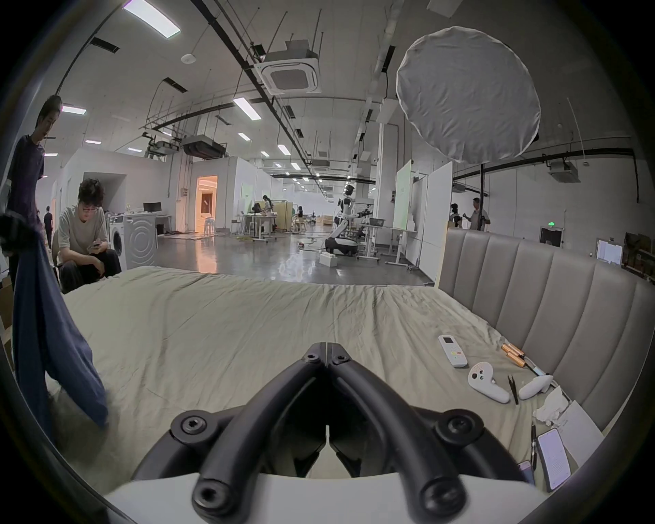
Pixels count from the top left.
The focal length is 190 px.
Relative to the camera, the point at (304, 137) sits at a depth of 659.2 centimeters.
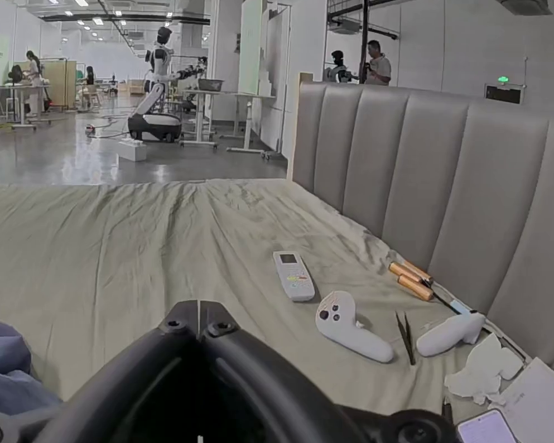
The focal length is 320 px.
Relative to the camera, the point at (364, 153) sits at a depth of 75.5 centimeters.
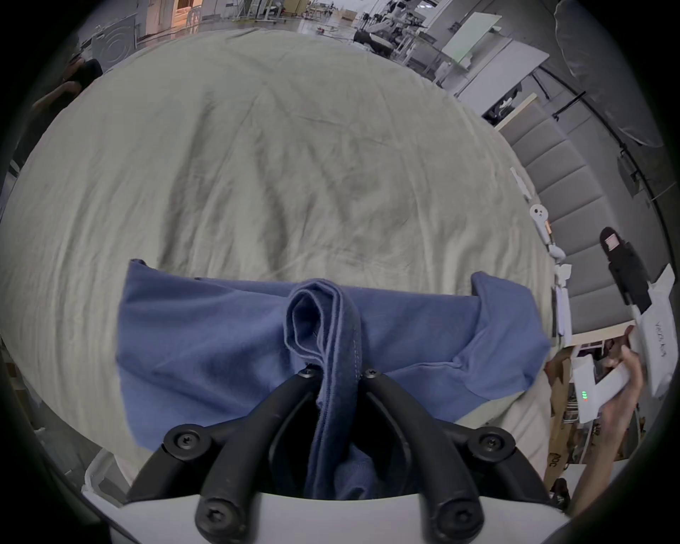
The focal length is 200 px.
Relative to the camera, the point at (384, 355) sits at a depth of 13.8 centimeters.
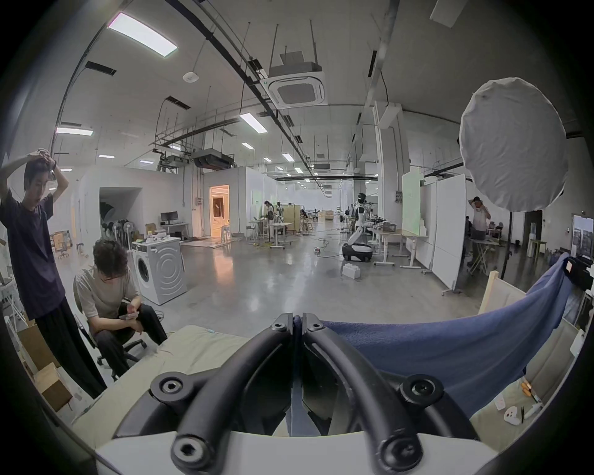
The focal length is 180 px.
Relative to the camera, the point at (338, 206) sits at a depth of 650.8 centimeters.
